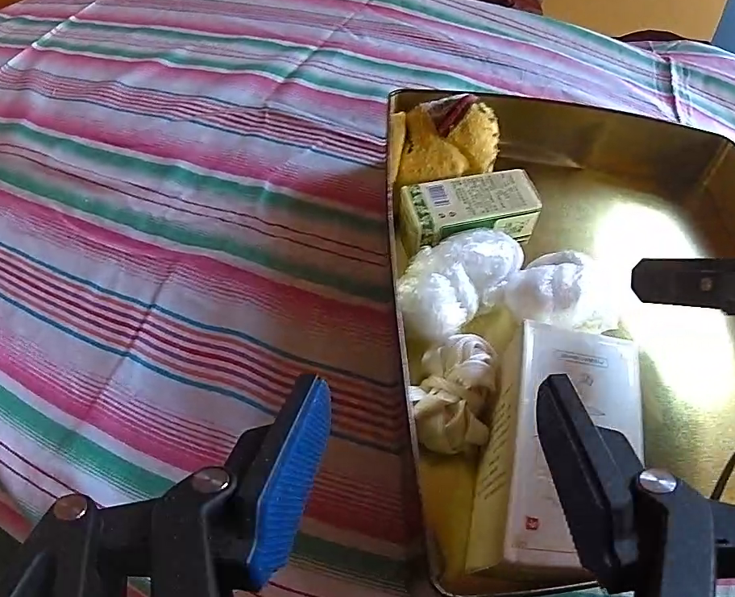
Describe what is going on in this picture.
A gripper is held over a striped cloth, next to a shiny gold-coloured container. Inside the container are a yellow cloth, two boxes, some bunched-up clear plastic and a knotted beige bundle. Bright light reflects off the bottom of the container.
how far away is the spot at column 595, row 350 from the camera in this shot
0.181 meters
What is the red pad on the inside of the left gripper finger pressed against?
The pad is blue, and it isn't touching anything.
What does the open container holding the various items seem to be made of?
It seems to be made of shiny metal.
Would you say the striped cloth at column 120, row 190 sits under 0.6 meters away from the camera?
Yes
